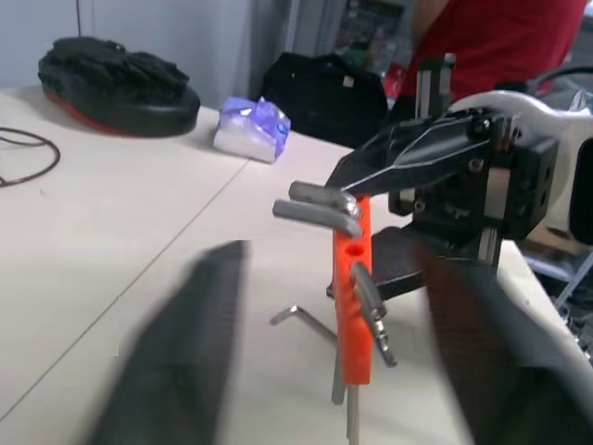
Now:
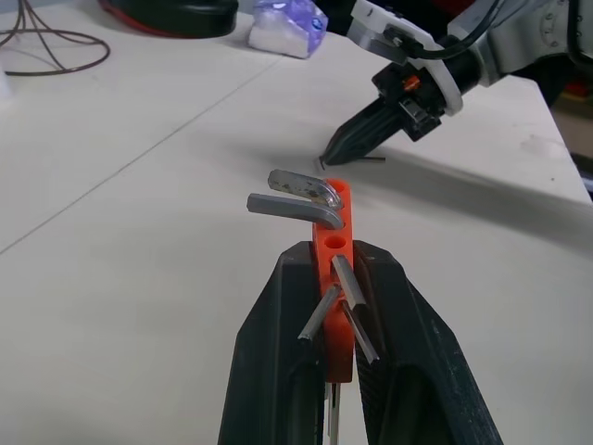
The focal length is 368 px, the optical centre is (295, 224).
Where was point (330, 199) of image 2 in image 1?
moved
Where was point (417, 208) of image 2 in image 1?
[425, 360]
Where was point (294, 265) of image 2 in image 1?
on the gripper
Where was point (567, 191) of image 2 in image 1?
[544, 315]
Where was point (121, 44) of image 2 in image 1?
[72, 145]
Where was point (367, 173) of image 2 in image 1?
hidden
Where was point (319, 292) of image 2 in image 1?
on the gripper
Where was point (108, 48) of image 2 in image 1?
[58, 151]
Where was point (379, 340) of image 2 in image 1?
on the gripper
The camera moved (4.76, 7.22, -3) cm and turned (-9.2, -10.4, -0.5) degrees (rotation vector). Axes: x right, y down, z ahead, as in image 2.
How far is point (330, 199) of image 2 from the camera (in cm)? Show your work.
Same point in image 1: it moved, so can't triangulate
Estimated depth ≈ 8.1 cm
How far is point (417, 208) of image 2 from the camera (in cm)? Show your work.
Same point in image 1: (425, 360)
Lens distortion: small
Corrected for the turn = (425, 360) rotated by (9.2, 10.4, 0.5) degrees = (497, 306)
Shift in y = 306 − 208 = 98 px
Pixels from centre = 306 − 224 = 82 px
Depth = (focal length × move down − pixels from centre × move ahead) ÷ shift = (368 × 7.22 − 82 × (-3)) ÷ 98 = (2656.96 − (-246)) ÷ 98 = 2902.96 ÷ 98 = 29.6 cm
